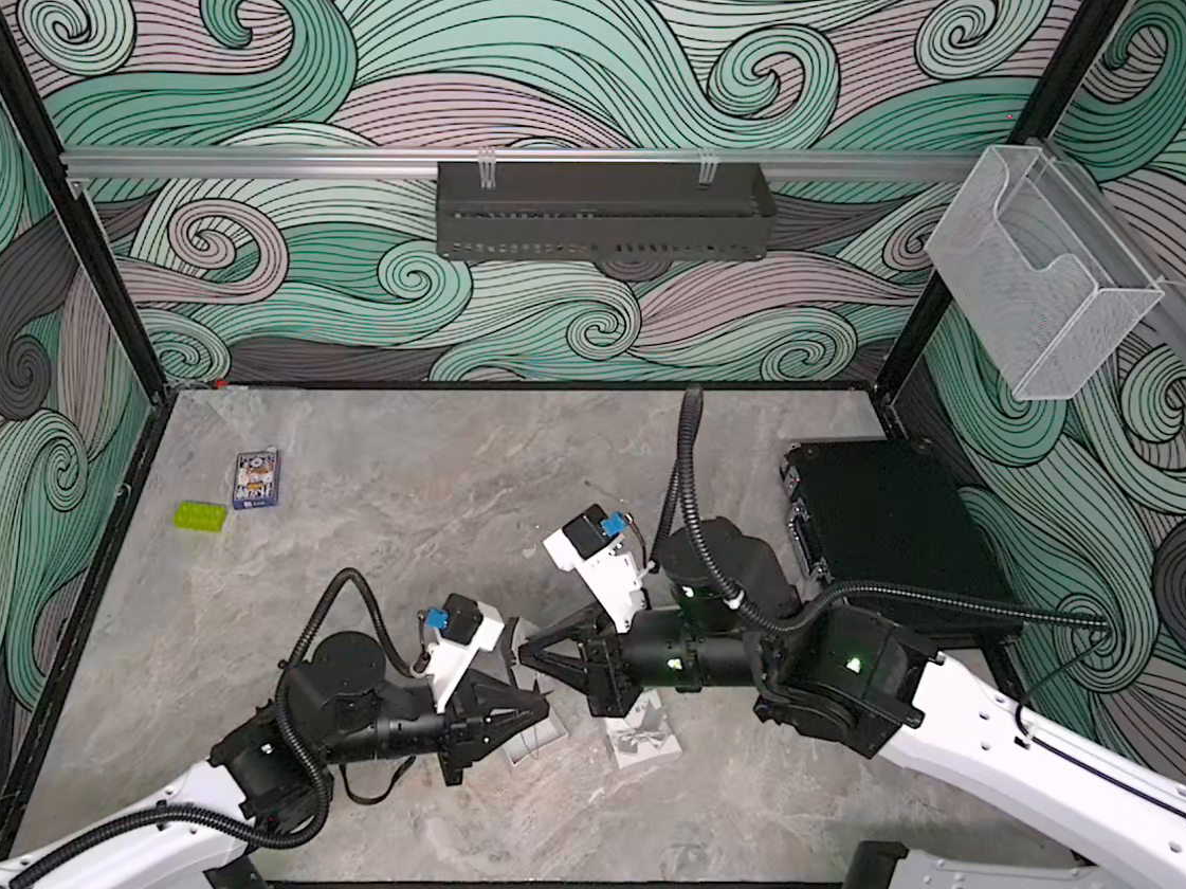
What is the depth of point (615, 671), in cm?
56.0
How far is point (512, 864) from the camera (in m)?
0.794
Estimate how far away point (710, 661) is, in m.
0.537
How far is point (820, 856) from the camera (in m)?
0.800
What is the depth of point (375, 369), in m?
1.250
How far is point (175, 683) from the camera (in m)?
0.919
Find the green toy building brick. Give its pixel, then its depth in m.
(187, 516), 1.054 m
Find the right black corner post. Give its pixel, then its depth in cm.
(909, 341), 118.8 cm
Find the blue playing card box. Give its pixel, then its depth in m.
(256, 471), 1.105 m
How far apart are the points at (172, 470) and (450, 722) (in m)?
0.695
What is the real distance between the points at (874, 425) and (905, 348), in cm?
13.5
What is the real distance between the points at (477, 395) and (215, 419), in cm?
41.1
